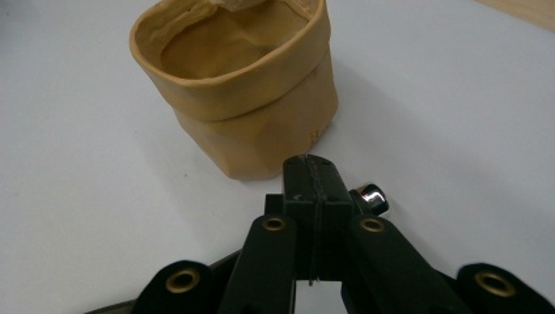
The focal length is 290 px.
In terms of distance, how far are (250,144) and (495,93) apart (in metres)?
0.154

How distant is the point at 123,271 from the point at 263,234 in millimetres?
111

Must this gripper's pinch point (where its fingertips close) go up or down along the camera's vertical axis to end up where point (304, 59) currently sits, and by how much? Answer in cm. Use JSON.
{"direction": "up", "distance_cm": 4.2}

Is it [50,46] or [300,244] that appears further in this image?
[50,46]

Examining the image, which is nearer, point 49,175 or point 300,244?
point 300,244

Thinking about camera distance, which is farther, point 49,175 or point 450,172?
point 49,175

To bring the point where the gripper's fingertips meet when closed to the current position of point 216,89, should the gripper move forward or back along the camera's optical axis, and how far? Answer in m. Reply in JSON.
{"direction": "back", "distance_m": 0.019}

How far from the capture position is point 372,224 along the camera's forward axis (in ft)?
0.234

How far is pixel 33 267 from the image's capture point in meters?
0.147

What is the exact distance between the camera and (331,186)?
8.2 centimetres

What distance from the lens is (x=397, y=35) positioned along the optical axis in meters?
0.203

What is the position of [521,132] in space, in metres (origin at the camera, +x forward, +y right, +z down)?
(0.155, 0.134, -0.013)

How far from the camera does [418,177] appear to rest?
149 millimetres

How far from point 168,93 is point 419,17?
0.198 m

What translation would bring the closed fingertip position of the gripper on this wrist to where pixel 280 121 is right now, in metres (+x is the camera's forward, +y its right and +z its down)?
(0.007, -0.007, -0.022)

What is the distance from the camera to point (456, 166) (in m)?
0.149

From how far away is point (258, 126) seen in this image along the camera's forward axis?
0.377 feet

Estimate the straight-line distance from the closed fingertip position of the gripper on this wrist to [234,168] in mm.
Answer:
40

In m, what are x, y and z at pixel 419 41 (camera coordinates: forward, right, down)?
(0.198, 0.100, -0.081)

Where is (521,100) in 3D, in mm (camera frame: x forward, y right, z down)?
(165, 143, -33)

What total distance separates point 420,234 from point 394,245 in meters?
0.085

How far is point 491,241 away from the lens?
12.9 cm

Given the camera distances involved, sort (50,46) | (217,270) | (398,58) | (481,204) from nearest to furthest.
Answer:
(217,270), (481,204), (398,58), (50,46)

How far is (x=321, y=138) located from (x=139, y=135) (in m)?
0.116

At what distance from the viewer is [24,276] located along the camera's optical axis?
14.5 cm

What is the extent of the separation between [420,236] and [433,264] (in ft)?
0.044

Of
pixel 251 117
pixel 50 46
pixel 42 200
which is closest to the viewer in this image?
pixel 251 117
